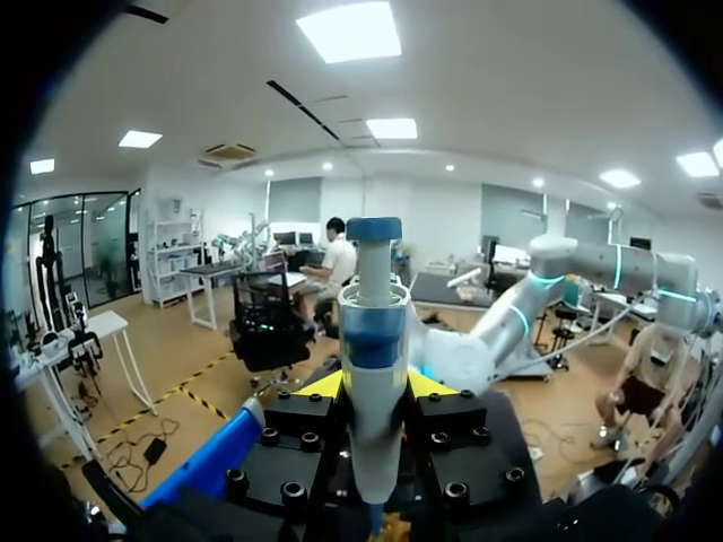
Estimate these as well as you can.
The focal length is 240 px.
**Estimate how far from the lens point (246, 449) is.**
approx. 221 millimeters

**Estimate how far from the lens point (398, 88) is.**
approx. 1717 millimeters

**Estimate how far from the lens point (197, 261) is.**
approx. 3844 millimeters

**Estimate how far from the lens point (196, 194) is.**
approx. 3743 millimeters

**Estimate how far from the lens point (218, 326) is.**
approx. 2677 millimeters

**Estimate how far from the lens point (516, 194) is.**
approx. 4532 millimeters

